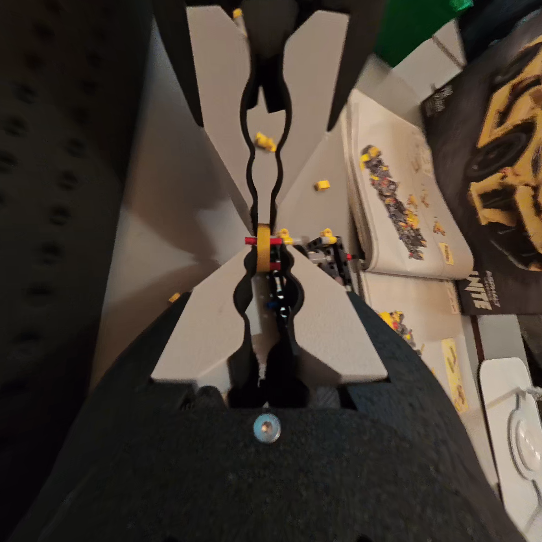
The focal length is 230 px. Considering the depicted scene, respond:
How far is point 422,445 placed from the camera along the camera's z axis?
5.0 centimetres

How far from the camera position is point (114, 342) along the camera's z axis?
13.8 cm

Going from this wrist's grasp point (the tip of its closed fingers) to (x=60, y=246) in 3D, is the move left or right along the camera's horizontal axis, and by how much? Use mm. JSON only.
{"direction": "left", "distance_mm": 110}

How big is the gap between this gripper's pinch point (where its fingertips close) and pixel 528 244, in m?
0.346

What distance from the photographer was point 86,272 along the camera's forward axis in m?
0.127

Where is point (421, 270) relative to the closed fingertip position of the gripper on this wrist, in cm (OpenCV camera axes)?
(18.2, 1.4, 12.1)

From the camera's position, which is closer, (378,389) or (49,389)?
(378,389)

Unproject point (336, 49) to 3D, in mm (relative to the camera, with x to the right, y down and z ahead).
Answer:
(28, -94, 97)

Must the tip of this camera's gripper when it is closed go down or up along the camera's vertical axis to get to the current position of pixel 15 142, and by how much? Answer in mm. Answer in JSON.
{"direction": "up", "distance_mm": 51}

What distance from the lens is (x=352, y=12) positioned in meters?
0.091

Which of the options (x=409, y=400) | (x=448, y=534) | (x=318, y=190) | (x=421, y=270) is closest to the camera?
(x=448, y=534)

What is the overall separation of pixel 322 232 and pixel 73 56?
0.209 meters

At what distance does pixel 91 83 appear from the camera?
143mm

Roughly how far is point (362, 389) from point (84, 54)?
23.5 centimetres

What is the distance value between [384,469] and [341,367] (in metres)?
0.024

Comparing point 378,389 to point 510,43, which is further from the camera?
point 510,43

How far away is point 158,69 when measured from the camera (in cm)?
19.0

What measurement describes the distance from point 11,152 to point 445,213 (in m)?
0.457

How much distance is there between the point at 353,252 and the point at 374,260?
2.5 centimetres

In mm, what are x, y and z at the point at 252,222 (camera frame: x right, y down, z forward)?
(-11, -30, 139)

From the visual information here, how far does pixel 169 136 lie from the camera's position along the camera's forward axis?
18.2 centimetres

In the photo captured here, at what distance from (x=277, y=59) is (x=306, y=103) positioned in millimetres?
32

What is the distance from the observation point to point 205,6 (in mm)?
90

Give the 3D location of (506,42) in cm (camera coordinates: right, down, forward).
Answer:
(32.6, -31.6, 31.5)

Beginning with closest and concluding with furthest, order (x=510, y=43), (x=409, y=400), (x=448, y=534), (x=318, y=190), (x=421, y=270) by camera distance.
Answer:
1. (x=448, y=534)
2. (x=409, y=400)
3. (x=318, y=190)
4. (x=421, y=270)
5. (x=510, y=43)

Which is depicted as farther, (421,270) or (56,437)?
(421,270)

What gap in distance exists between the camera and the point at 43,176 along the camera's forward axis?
0.121m
